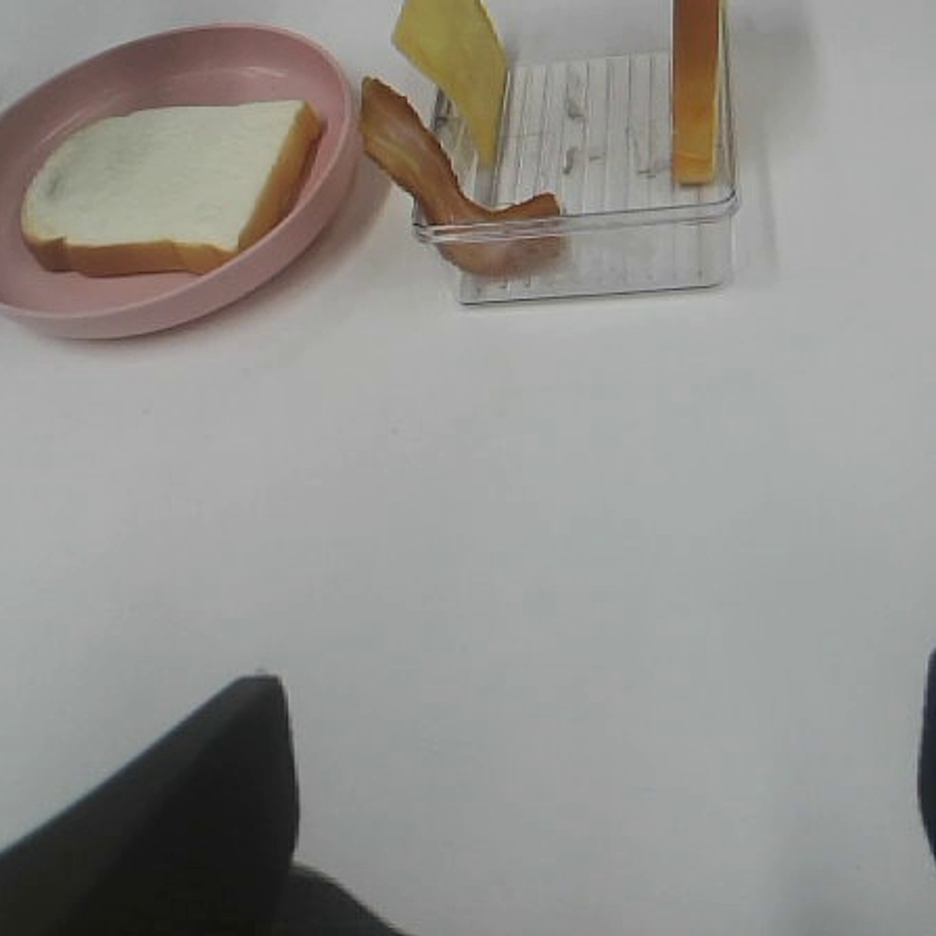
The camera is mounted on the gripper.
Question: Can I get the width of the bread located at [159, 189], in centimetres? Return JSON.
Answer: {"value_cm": 13.0}

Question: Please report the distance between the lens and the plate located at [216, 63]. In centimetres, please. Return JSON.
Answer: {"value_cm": 56.9}

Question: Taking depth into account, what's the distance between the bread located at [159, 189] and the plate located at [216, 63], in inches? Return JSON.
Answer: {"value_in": 4.6}

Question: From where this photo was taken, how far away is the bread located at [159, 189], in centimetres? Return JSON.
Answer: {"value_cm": 49.3}

